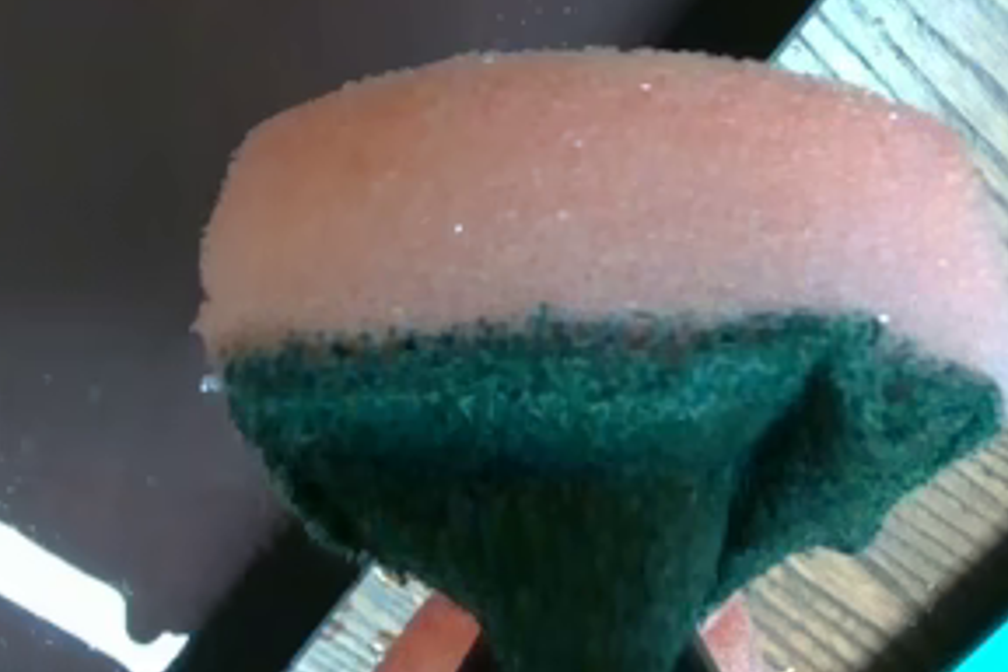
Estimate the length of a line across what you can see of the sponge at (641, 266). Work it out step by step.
Physical size: about 4.6 cm
Opposite edges: (333, 545), (839, 87)
Size in pixels = sqrt((839 - 333)^2 + (545 - 87)^2) = 682 px
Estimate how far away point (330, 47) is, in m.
0.210
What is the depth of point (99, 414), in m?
0.224
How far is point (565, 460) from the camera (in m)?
0.067
